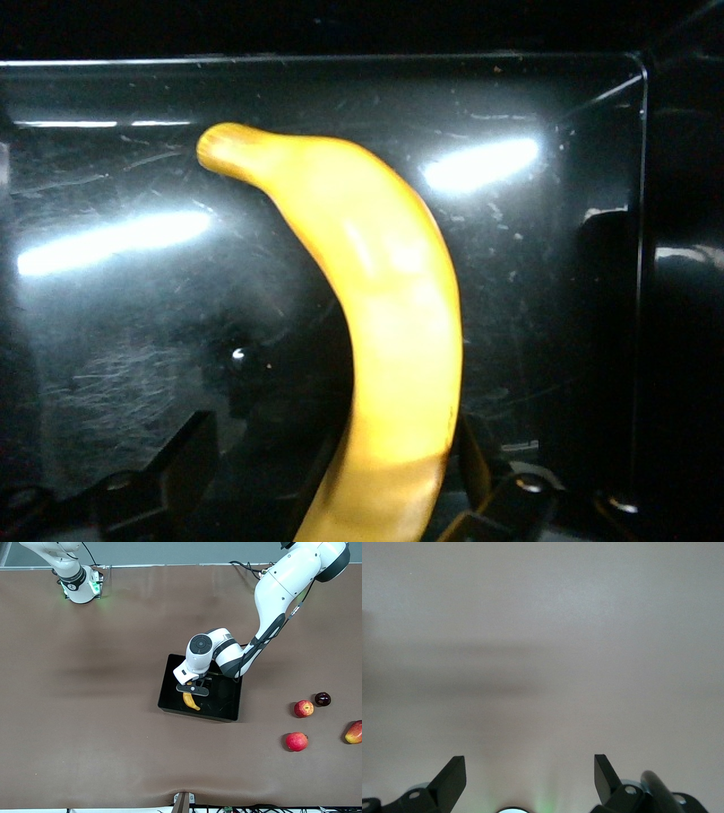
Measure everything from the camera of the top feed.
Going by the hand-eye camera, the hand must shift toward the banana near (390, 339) up.
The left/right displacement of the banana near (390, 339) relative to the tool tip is 1.7cm to the right.
